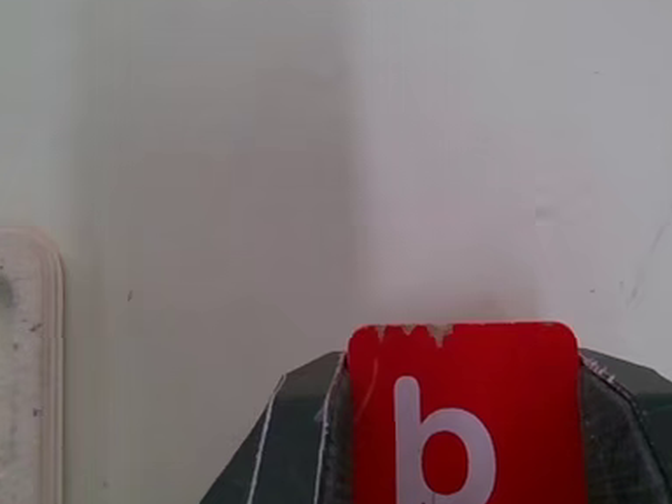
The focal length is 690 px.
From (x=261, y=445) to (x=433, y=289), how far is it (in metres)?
0.049

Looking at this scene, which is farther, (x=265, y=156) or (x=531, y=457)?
(x=265, y=156)

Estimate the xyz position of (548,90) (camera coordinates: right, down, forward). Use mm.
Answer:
(36, -27, 116)

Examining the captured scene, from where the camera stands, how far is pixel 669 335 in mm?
107

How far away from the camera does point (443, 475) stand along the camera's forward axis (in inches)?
3.50

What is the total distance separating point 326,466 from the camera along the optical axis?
69 millimetres

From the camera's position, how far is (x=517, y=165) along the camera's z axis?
4.50 inches

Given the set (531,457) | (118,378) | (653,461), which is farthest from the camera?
(118,378)

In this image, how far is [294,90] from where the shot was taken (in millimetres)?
120

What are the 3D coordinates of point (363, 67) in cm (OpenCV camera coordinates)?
(0.5, -3.1, 12.0)

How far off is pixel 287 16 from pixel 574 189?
0.057 m

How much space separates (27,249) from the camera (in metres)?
0.115

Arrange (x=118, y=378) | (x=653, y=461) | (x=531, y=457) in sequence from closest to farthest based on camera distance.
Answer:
1. (x=653, y=461)
2. (x=531, y=457)
3. (x=118, y=378)

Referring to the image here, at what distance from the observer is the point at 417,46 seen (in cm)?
12.0

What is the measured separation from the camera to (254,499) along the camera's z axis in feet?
0.214

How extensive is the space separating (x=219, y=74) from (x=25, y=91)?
0.111ft

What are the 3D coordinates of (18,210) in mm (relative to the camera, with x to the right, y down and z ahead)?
(-53, -7, 117)

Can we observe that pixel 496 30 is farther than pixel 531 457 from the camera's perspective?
Yes

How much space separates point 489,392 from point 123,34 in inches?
3.45

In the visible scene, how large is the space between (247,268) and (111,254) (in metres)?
0.023

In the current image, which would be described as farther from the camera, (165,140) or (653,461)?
(165,140)

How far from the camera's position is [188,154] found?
0.119 m

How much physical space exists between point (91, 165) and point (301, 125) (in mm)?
36
